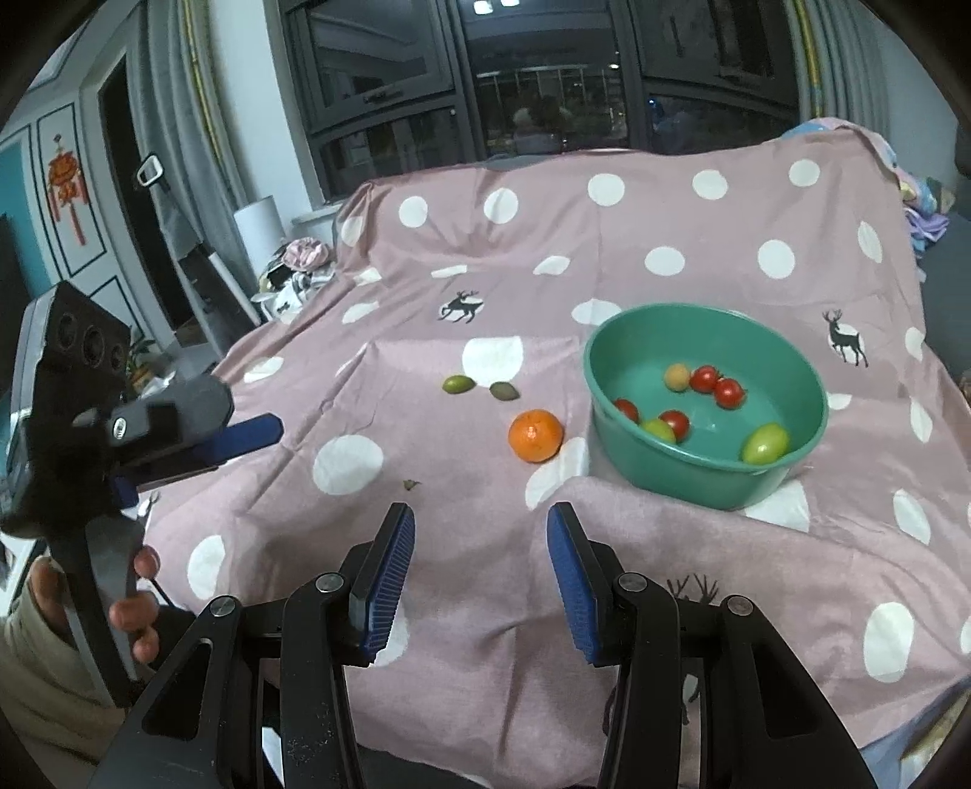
(1) If I'm looking through this camera, how far away is the small leaf scrap? Tell me briefly.
Solution: Its depth is about 314 mm.
(2) What is the depth value of the orange? Tell me briefly.
Solution: Roughly 288 mm from the viewpoint.
(3) i need the depth for the pink cloth
Tell me briefly.
Solution: Roughly 542 mm.
(4) Wider than 30 mm? I mean the orange. Return a boolean.
Solution: true
(5) Please give distance of the small leaf scrap near (410,484) from the pink cloth near (667,243). Tell me briefly.
Solution: They're about 571 mm apart.
